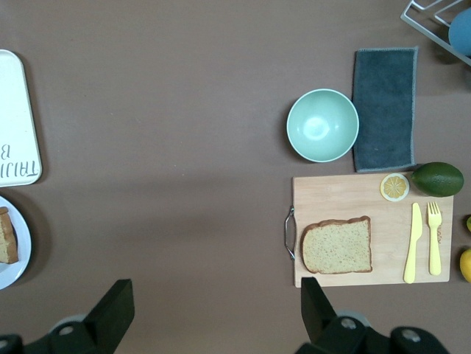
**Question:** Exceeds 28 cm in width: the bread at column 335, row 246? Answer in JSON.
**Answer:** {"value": false}

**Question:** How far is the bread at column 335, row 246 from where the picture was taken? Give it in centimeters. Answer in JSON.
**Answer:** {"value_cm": 59.3}

